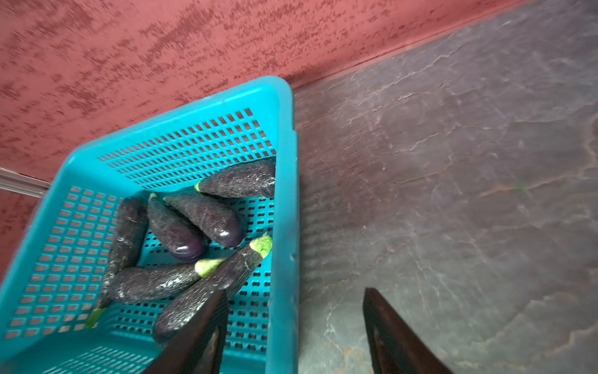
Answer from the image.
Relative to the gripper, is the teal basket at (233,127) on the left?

Yes.

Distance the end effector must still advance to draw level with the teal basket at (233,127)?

159 millimeters.

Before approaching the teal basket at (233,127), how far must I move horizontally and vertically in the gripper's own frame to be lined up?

Left 67 millimeters, up 38 millimeters.

